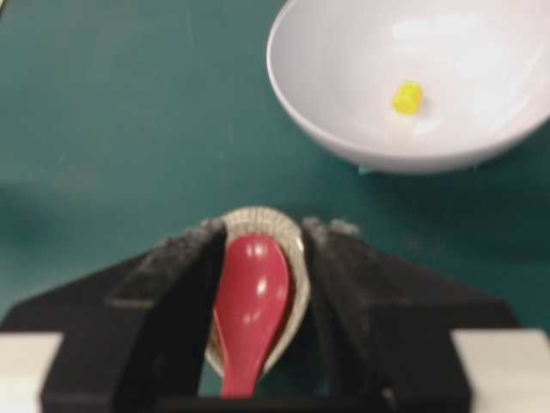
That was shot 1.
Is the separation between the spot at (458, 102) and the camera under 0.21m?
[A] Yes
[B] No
B
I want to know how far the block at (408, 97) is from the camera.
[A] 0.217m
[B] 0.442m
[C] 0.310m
C
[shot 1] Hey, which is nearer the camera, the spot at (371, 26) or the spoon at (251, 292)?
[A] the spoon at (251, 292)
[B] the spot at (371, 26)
A
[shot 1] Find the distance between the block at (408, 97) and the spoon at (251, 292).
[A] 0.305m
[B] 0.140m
B
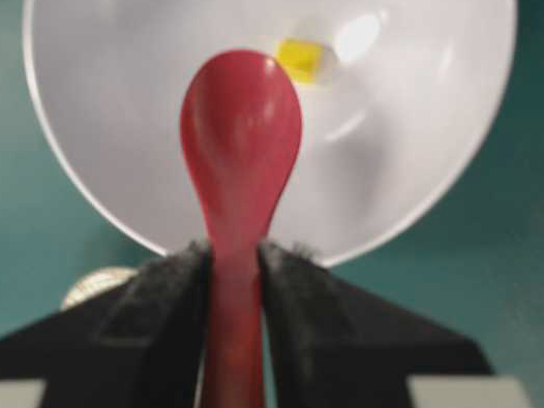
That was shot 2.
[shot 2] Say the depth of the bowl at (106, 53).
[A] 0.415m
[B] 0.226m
B
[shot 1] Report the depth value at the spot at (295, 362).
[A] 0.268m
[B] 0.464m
A
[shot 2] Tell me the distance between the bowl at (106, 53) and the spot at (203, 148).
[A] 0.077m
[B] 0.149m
A
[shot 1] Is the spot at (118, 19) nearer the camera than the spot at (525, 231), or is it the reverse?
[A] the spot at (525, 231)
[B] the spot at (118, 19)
A
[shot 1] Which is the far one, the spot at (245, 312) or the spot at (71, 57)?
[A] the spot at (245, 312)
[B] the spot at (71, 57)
B
